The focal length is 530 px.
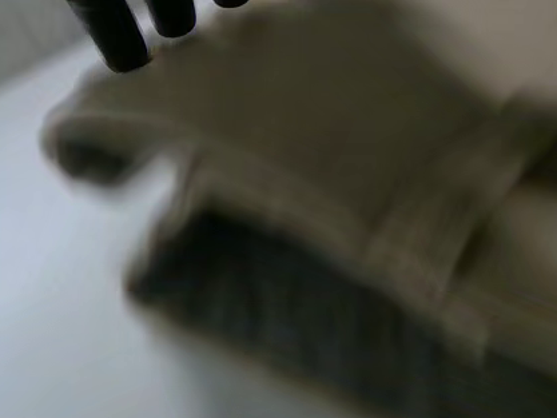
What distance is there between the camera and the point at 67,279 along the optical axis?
0.777 ft

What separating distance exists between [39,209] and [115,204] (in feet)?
0.185

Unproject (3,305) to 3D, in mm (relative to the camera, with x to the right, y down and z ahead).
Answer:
(-118, 41, 239)

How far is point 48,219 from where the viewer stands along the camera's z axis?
11.26 inches

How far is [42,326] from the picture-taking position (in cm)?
21.8

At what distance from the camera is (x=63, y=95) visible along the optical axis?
0.466m

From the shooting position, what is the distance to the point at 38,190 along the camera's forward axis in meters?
0.322

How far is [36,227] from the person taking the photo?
284 millimetres

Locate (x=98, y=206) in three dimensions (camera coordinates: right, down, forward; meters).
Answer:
(-0.091, -0.002, 0.277)

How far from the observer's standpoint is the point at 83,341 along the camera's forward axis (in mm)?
206

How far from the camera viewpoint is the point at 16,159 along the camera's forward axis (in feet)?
1.243

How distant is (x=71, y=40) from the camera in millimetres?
610

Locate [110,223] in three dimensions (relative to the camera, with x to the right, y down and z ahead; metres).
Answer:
(-0.080, 0.007, 0.260)
